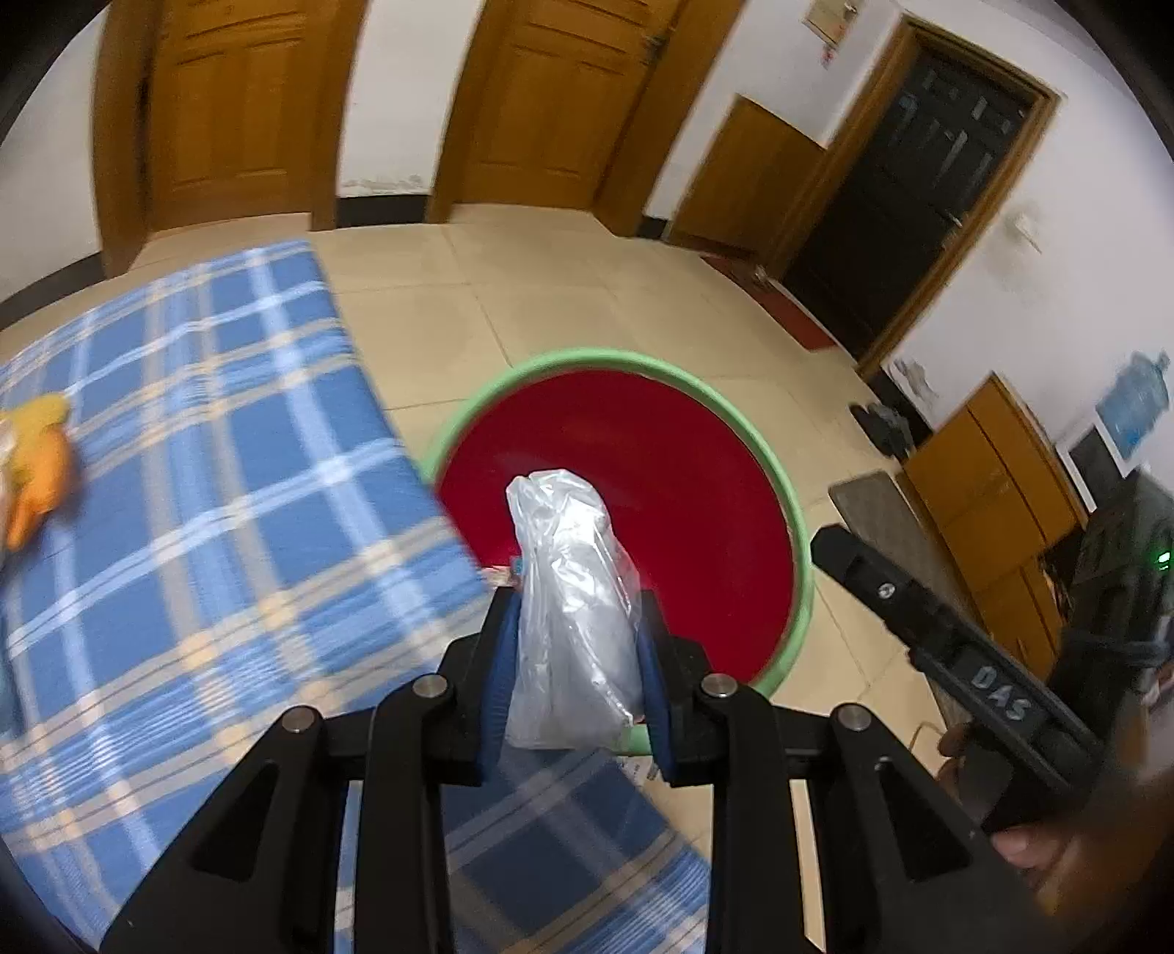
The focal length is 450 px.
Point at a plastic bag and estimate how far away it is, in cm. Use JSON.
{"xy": [577, 690], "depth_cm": 9.8}
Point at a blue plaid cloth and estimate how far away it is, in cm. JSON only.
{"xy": [250, 551], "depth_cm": 14.0}
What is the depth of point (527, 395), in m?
0.29
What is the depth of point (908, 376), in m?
1.70
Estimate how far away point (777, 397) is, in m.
1.45
